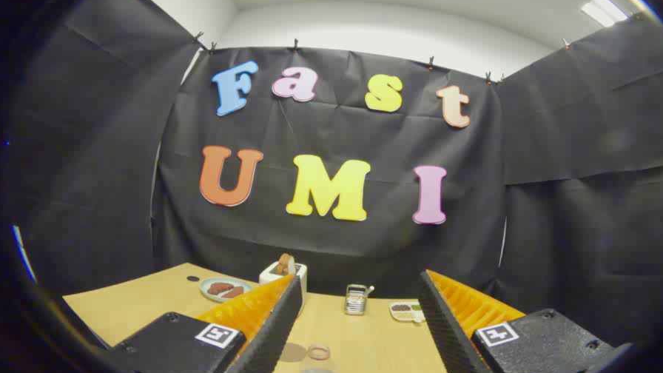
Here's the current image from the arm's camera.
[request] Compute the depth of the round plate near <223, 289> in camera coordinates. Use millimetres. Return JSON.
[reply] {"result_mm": 793}
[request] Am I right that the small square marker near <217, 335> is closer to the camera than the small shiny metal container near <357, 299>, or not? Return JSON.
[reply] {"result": true}
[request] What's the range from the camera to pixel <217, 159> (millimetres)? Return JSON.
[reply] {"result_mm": 1155}
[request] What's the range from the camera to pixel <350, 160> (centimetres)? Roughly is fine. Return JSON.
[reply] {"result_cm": 111}
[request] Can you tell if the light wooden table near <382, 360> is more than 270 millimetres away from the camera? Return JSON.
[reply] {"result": true}
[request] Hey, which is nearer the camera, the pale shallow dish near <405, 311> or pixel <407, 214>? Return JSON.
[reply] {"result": "pale shallow dish near <405, 311>"}
